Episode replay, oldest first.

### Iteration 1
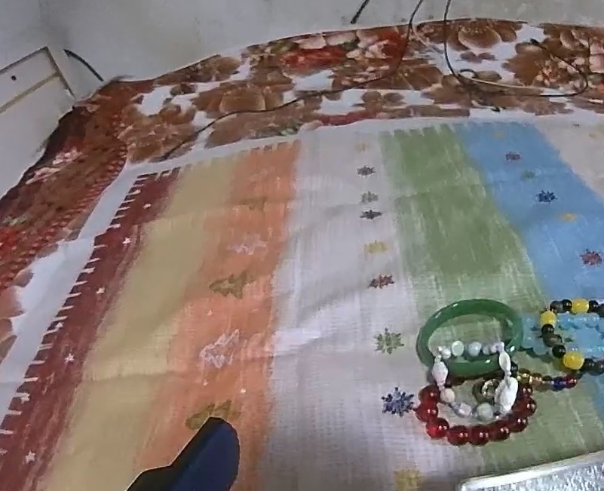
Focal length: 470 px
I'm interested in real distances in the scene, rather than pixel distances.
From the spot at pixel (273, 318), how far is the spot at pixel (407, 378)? 0.125 m
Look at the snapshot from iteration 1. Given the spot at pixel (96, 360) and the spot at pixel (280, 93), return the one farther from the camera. the spot at pixel (280, 93)
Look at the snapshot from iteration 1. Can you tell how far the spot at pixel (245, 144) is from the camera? 0.712 m

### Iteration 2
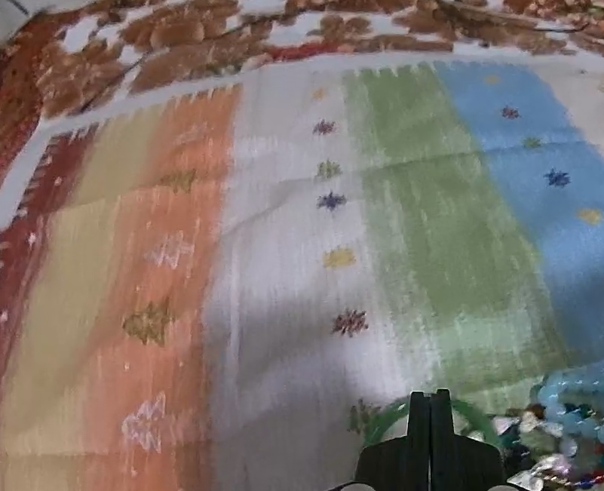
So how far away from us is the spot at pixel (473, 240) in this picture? 0.310 m
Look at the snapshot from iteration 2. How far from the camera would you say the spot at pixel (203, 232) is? 0.359 m

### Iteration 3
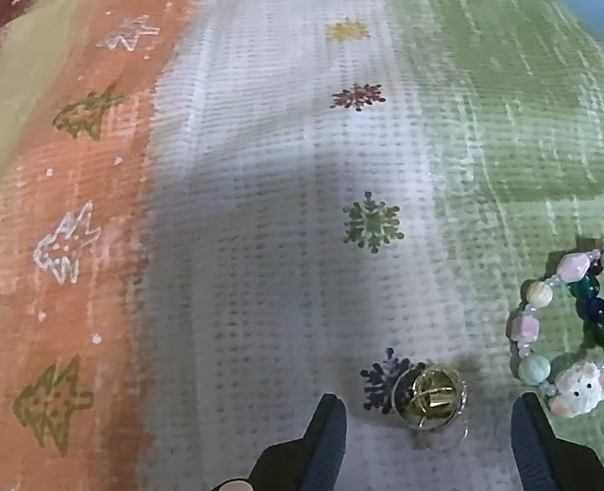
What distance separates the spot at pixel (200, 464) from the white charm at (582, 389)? 0.128 m

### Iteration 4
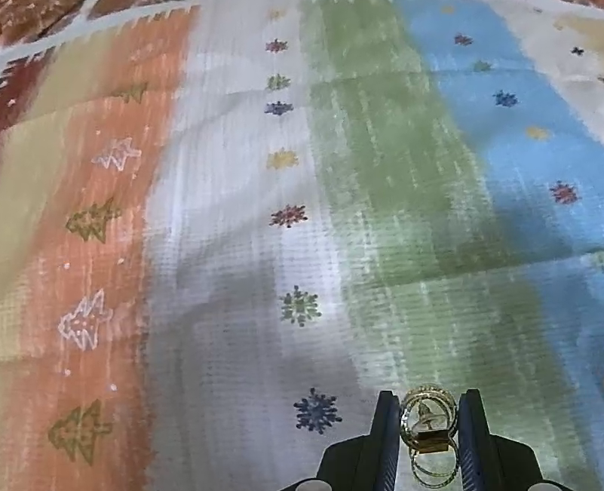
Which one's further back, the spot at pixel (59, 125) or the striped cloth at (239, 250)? the spot at pixel (59, 125)
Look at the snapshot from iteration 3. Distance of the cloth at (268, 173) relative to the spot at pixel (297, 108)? 0.035 m
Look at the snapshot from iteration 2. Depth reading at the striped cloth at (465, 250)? 0.306 m
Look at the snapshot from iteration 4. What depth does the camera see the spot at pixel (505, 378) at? 0.217 m
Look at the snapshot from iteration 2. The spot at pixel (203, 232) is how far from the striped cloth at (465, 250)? 0.198 m
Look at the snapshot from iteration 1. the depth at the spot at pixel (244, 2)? 1.012 m
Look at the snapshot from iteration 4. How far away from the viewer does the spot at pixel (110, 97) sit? 0.388 m
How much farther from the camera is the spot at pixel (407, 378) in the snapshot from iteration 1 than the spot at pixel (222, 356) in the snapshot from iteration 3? 0.149 m
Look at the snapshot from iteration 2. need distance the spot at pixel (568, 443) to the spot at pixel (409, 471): 0.181 m
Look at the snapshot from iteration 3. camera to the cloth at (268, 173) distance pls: 0.182 m
